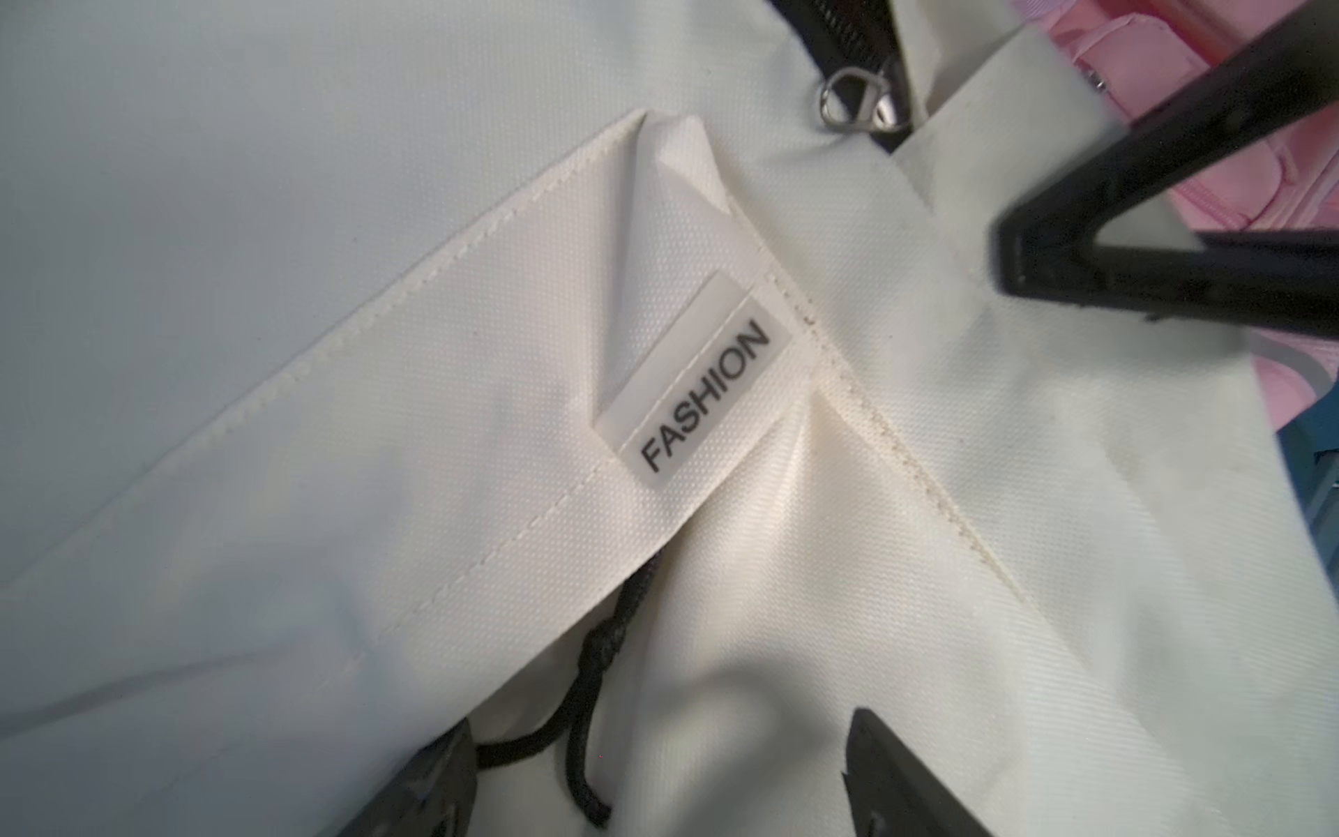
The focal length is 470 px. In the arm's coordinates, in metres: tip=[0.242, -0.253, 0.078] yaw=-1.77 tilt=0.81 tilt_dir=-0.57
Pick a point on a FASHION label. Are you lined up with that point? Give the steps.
FASHION label: pixel (699, 402)
Where the gripper would land if lowered straight down: (654, 701)
Offset right in the picture ≈ -0.001 m
Offset up in the picture ≈ 0.054 m
Picture right, in the arm's axes = (cos(yaw), sin(yaw)) = (cos(-1.77), sin(-1.77)) = (-0.198, -0.980)
Picture up, in the arm's axes = (-sin(yaw), cos(yaw)) = (0.980, -0.198)
Move = offset right · picture right + offset up · picture up = -0.001 · (-0.198, -0.980) + 0.054 · (0.980, -0.198) = (0.053, -0.010) m
Target = tip + move = (0.242, -0.253) + (0.053, -0.010) = (0.295, -0.263) m
Length of the move = √(0.053² + (-0.010)²) = 0.054 m
Lined up (within 0.02 m)? 0.054 ≥ 0.02, so no
